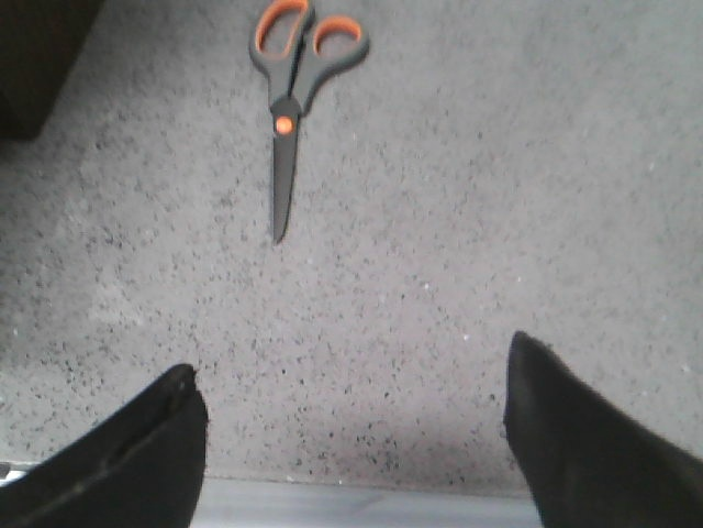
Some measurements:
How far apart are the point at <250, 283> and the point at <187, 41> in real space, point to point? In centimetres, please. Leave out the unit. 18.5
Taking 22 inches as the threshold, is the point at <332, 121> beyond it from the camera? No.
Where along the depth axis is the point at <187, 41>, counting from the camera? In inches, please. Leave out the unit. 14.3
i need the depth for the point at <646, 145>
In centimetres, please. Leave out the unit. 36.2
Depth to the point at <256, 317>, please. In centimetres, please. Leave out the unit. 27.4
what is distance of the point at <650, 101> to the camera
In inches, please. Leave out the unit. 15.1
